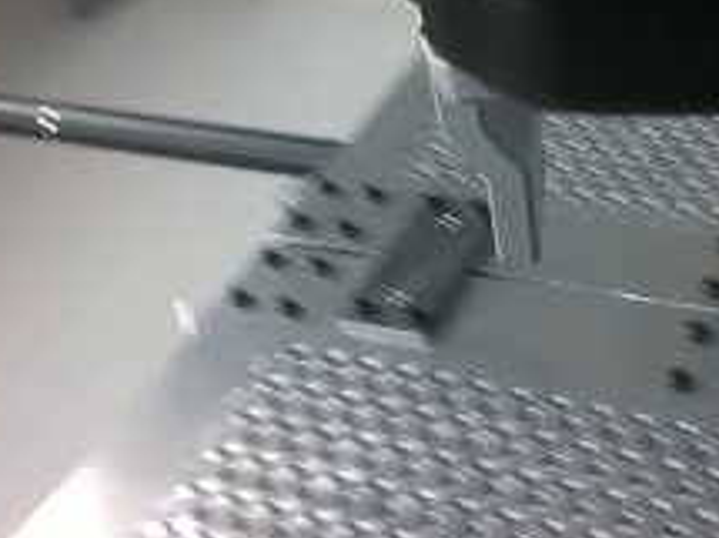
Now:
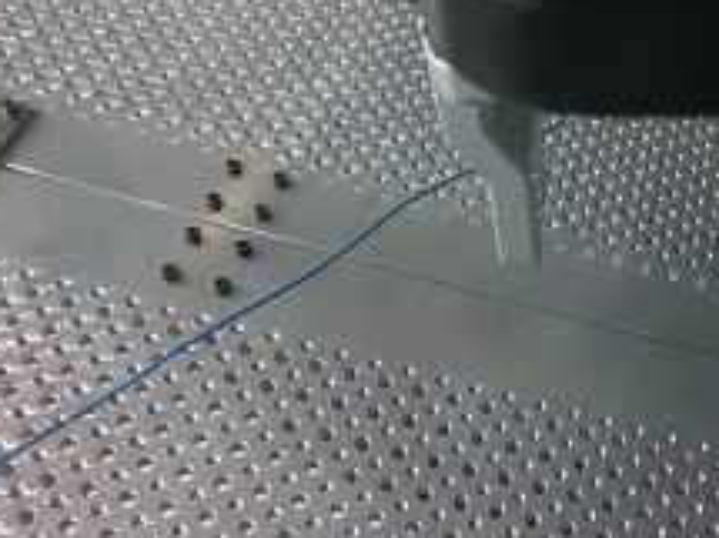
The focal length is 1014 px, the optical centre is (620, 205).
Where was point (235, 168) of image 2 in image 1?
out of view
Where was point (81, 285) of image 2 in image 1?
[579, 404]
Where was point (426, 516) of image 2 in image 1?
out of view
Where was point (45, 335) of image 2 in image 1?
[543, 468]
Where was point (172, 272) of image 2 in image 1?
[679, 378]
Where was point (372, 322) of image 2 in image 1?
out of view
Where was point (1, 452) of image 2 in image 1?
out of view
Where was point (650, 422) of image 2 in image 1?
out of view
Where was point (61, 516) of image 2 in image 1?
out of view
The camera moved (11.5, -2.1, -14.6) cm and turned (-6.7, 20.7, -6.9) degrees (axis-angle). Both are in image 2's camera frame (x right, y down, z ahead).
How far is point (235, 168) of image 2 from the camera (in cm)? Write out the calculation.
Same point in image 1: out of view, so can't triangulate
Depth ≈ 66.0 cm
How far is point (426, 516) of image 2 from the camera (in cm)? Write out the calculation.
Same point in image 1: out of view, so can't triangulate
Depth ≈ 53.8 cm
